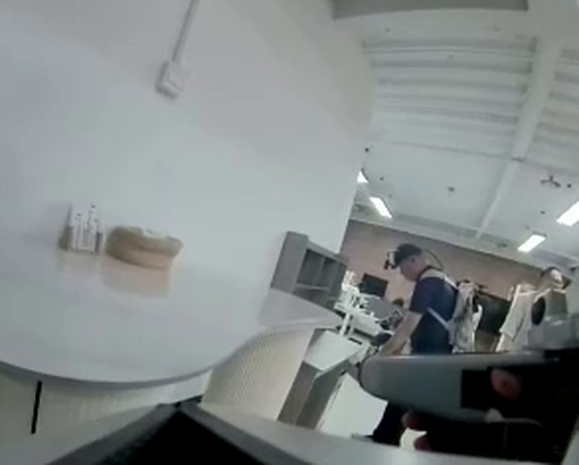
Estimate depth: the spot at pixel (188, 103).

35.7 inches.

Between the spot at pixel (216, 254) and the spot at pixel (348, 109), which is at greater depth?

The spot at pixel (348, 109).

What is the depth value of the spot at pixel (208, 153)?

40.3 inches.

